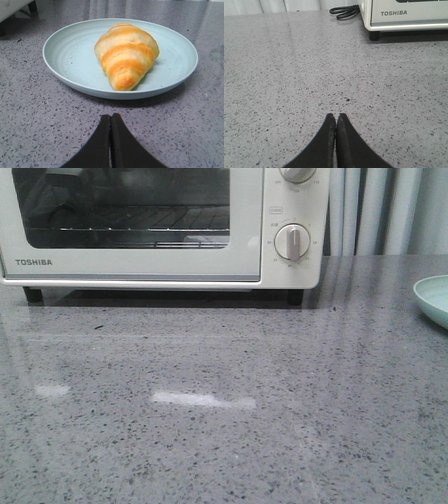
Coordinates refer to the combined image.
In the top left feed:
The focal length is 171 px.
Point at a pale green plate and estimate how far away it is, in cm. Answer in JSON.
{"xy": [67, 52], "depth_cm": 26.3}
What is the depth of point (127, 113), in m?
0.179
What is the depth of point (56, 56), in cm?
24.7
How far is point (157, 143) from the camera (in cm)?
15.3
